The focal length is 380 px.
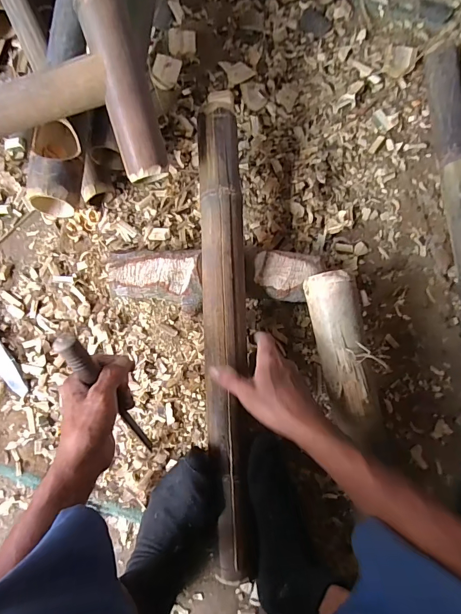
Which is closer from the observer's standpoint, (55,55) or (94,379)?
(94,379)

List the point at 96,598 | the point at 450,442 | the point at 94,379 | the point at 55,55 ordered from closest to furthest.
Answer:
1. the point at 96,598
2. the point at 94,379
3. the point at 55,55
4. the point at 450,442

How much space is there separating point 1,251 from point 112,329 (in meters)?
0.224

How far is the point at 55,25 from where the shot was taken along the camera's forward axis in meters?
0.523

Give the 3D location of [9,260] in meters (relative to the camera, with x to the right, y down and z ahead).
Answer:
(-0.358, -0.073, 0.589)

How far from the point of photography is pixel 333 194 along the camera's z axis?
0.665m

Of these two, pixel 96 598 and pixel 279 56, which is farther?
pixel 279 56

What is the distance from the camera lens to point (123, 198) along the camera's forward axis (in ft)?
2.043

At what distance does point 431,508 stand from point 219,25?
31.46 inches

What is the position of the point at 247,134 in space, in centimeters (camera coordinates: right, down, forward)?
(2.5, -28.3, 67.0)

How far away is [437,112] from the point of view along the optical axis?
69.2cm

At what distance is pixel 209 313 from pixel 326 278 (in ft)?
0.520

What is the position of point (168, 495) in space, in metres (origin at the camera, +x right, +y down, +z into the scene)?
(-0.085, 0.257, 0.481)

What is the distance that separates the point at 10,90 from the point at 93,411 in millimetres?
377

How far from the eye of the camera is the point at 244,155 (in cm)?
65.9

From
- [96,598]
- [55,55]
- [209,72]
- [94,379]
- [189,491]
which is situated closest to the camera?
[96,598]

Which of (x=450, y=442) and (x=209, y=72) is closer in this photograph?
(x=450, y=442)

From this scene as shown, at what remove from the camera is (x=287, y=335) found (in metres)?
0.605

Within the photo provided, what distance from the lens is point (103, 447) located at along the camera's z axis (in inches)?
14.73

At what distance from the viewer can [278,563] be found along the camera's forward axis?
0.446 meters

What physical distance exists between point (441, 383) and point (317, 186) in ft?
1.197

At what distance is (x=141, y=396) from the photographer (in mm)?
552

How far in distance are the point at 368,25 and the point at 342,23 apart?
4.5cm
